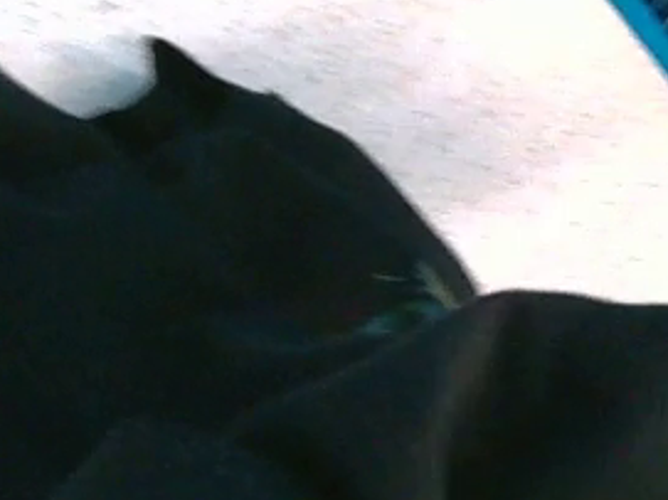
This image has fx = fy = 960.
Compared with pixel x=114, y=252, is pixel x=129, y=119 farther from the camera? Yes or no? yes
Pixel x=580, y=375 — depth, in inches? It's 4.5 inches away.
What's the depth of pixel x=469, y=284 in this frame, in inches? 15.6 inches.
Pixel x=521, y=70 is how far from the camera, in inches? Somewhere near 23.0 inches.
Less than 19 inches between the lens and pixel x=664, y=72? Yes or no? no
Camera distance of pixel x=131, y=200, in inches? Somewhere near 12.0 inches.
